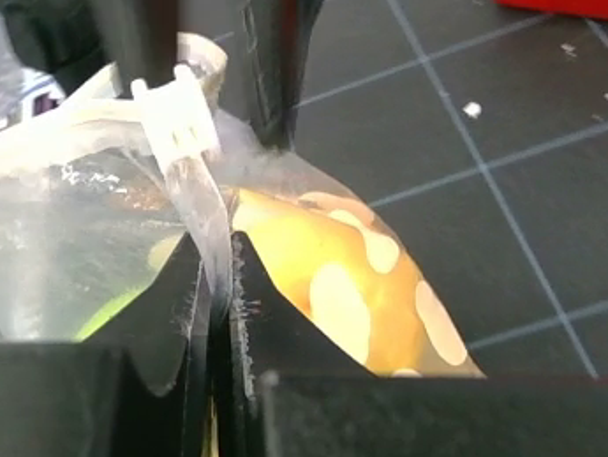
- which of the white slider seen at x=178, y=122 and point x=168, y=371 does the camera see from farther away
- Farther: the white slider seen at x=178, y=122
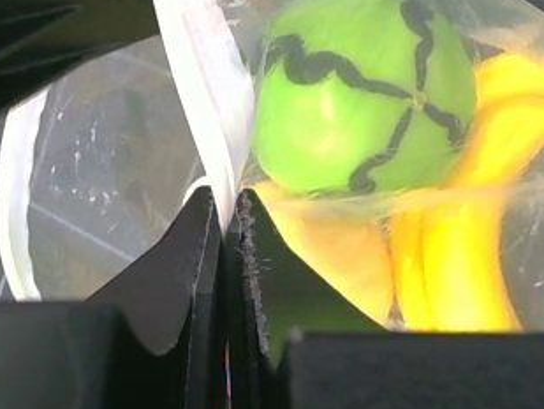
- which of point x=485, y=4 and point x=282, y=325 does the camera see from farther away
- Farther: point x=485, y=4
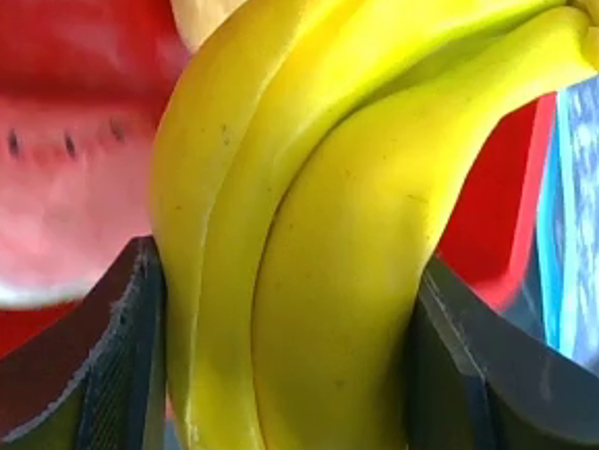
- which of point x=100, y=372 and point x=289, y=442 does the camera see from farther away
- Farther: point x=289, y=442
